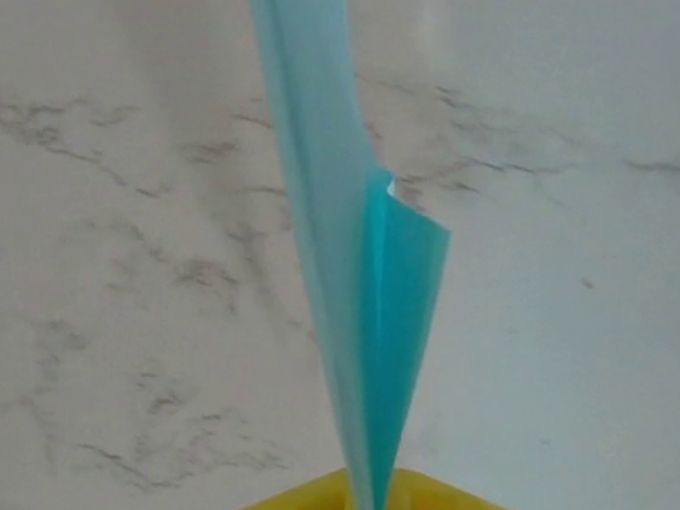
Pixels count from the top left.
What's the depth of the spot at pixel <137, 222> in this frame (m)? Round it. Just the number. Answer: 0.23
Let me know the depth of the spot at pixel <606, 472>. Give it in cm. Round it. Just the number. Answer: 15
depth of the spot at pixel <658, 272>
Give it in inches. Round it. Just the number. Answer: 6
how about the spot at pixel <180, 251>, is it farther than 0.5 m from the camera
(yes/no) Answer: no
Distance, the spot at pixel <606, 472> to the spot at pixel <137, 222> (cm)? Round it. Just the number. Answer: 16
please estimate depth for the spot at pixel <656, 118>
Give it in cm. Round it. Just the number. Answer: 16
